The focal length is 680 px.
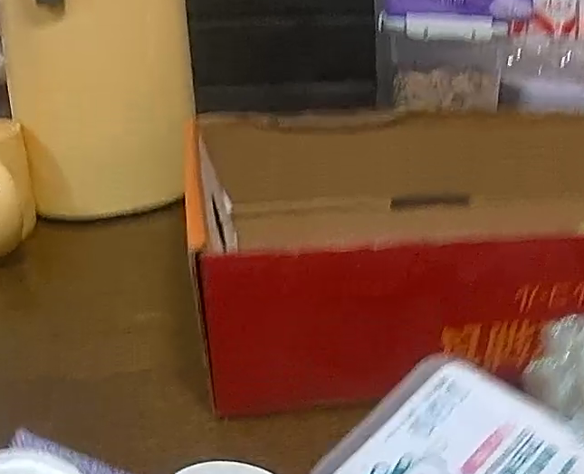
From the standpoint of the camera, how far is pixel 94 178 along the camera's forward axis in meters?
0.458

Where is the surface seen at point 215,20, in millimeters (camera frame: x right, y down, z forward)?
(-64, -194, 576)

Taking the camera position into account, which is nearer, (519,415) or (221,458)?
(519,415)

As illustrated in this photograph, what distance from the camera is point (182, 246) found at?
417 millimetres

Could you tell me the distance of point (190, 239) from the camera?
23.4 centimetres

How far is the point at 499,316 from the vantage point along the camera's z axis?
24.8 cm

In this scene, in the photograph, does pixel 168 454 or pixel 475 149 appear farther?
pixel 475 149

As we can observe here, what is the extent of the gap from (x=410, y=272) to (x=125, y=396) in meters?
0.128

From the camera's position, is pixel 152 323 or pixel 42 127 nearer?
pixel 152 323

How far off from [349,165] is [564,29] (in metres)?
0.388

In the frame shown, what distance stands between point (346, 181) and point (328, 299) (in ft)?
0.769

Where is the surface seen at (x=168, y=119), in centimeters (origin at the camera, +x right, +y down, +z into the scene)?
(-8.7, -8.6, 47.6)

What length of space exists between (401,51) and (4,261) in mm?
383

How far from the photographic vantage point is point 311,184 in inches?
17.99

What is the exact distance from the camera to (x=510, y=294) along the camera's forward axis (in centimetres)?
24.4

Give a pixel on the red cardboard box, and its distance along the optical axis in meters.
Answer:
(465, 317), 0.246 meters

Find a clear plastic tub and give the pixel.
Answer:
[475, 469]

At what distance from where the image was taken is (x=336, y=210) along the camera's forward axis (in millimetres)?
461

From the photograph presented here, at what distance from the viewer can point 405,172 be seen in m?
0.463
